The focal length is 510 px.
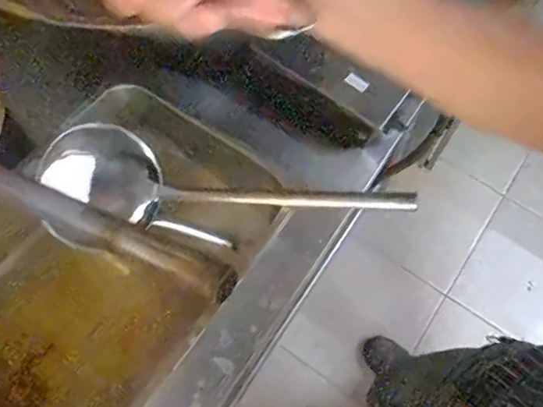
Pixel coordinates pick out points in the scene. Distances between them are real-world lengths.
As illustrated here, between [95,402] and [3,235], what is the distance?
0.251 metres

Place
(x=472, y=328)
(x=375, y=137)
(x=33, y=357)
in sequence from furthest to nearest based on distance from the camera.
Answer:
1. (x=472, y=328)
2. (x=375, y=137)
3. (x=33, y=357)

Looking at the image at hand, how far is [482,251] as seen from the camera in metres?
1.483

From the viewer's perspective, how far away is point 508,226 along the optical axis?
4.655 ft

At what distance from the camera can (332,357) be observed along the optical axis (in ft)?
4.651

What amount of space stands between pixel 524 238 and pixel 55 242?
1.234m

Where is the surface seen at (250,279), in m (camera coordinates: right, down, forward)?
(-0.029, 0.108, 0.728)

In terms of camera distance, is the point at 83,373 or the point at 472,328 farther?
the point at 472,328

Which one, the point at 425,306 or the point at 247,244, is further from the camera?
the point at 425,306

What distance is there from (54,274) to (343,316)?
911 mm

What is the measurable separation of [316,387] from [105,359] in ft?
2.735

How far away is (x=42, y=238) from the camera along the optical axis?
0.702 metres

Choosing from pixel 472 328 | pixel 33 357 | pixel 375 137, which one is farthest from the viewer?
pixel 472 328

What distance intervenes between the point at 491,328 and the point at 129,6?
1460 mm

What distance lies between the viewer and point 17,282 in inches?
27.22

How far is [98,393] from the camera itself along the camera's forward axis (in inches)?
27.19

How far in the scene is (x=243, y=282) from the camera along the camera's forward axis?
72.6 centimetres

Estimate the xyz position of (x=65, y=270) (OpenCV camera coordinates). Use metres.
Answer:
(-0.280, 0.091, 0.709)

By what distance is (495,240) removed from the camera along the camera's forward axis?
57.27 inches

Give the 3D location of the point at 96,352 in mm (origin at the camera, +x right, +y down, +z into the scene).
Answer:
(-236, 201, 703)

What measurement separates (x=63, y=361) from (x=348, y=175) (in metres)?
0.499

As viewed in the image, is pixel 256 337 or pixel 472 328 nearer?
pixel 256 337

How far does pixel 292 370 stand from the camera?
1.416 meters
